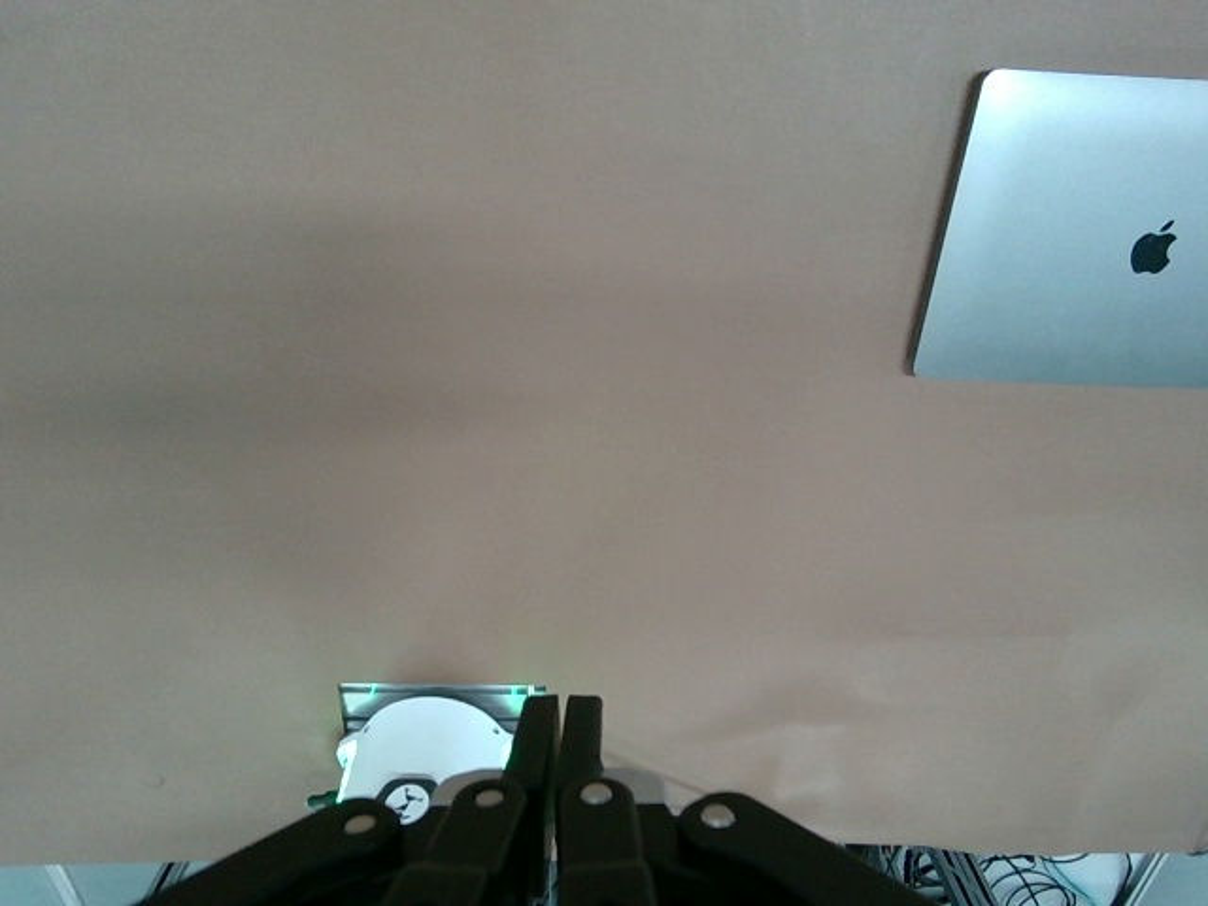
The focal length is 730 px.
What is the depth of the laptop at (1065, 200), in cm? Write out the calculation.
True size ≈ 21.7 cm
Endpoints: (1060, 381), (1070, 74)
Apparent size = √((1070 - 1060)² + (381 - 74)²) = 307 px
Depth = focal length · true size / apparent size = 730 · 21.7 / 307 = 51.6 cm
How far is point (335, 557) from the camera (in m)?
0.62
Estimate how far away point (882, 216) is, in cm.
50.8
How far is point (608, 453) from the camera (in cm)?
58.5
